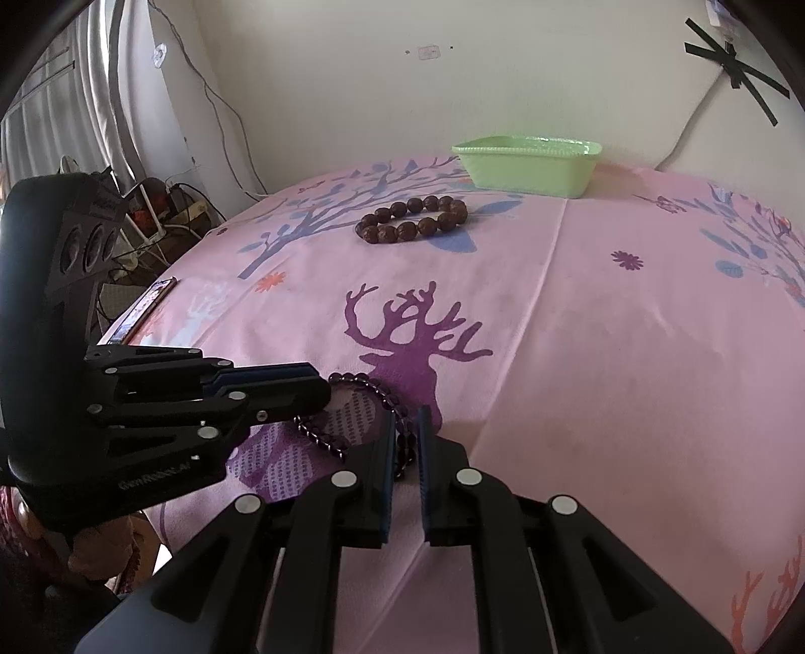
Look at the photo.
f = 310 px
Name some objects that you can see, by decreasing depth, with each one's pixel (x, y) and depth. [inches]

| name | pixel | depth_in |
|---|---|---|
| brown wooden bead bracelet | [373, 228] | 10.2 |
| light green plastic basket | [551, 166] | 9.8 |

